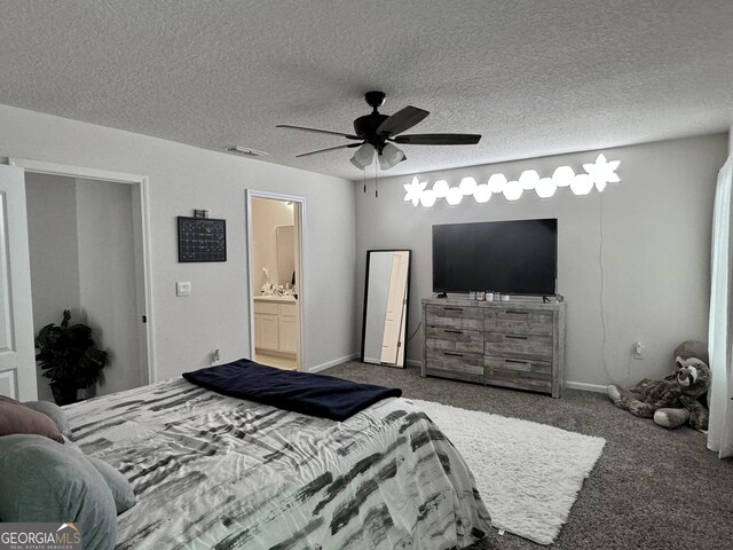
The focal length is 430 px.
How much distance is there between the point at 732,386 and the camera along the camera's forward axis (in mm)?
2877

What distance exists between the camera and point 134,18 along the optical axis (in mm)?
1856

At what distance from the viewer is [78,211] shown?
165 inches

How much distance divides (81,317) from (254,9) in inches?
150

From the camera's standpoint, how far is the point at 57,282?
4.24 m

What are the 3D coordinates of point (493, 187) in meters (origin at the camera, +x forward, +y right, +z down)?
(4.79, 1.41, -0.98)

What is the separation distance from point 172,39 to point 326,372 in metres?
4.13

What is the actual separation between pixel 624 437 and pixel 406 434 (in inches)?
90.9

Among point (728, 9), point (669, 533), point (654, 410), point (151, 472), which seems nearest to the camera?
point (151, 472)

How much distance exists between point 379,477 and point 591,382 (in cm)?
358

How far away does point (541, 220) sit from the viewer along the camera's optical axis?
4.64 m

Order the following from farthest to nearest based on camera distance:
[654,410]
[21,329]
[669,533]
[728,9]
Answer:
[654,410] → [21,329] → [669,533] → [728,9]

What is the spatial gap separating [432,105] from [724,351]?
106 inches

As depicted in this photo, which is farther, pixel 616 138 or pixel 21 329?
pixel 616 138

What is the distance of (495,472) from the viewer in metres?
2.82

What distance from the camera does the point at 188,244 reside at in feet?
13.1

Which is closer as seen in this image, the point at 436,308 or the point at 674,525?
the point at 674,525

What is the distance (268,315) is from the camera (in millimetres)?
6234

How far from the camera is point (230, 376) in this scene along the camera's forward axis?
2645 millimetres

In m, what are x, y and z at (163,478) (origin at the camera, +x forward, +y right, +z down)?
(1.50, -0.71, 0.71)

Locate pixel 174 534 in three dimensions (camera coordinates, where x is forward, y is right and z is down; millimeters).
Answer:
(1220, -544, 736)

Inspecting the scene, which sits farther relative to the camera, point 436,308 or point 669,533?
point 436,308

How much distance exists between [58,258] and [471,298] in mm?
4300
